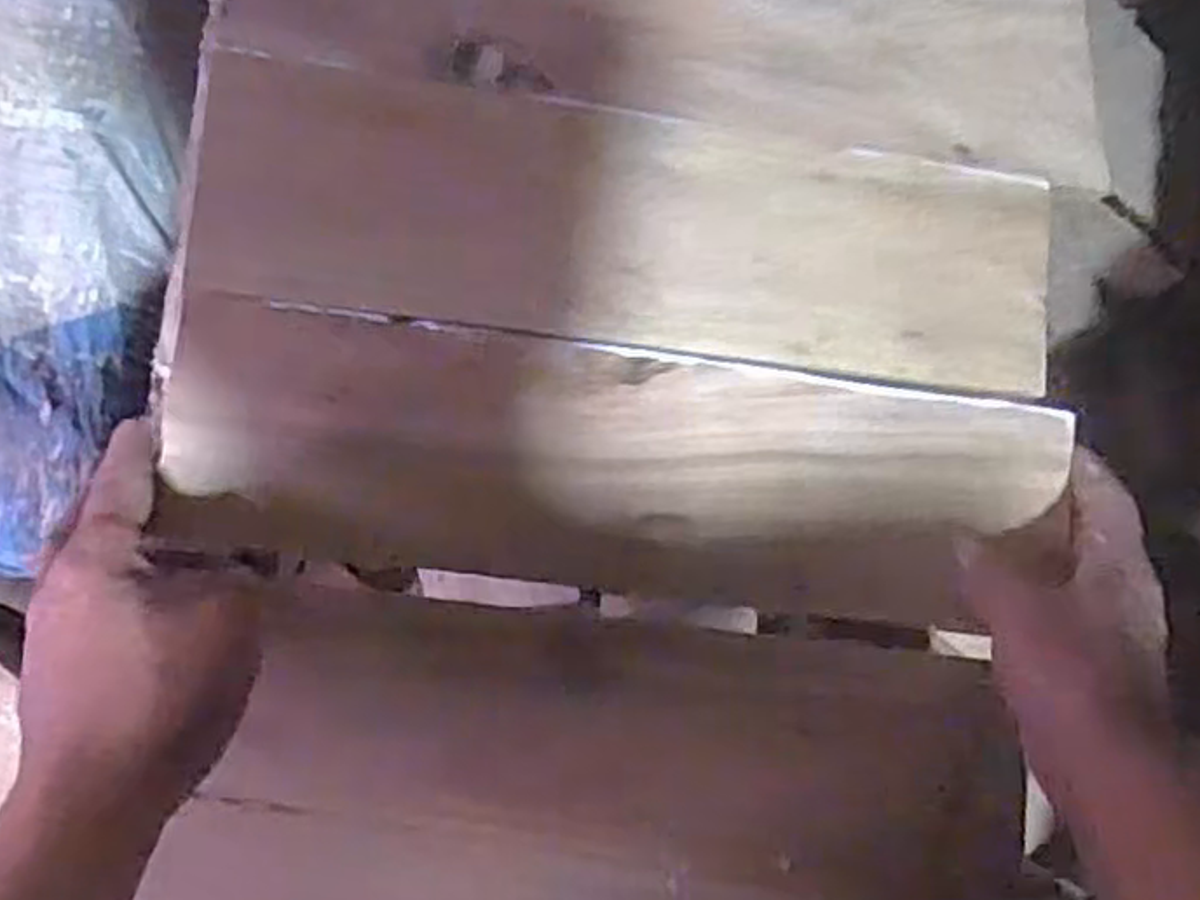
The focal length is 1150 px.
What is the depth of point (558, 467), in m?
0.498
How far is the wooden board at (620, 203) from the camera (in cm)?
51.3
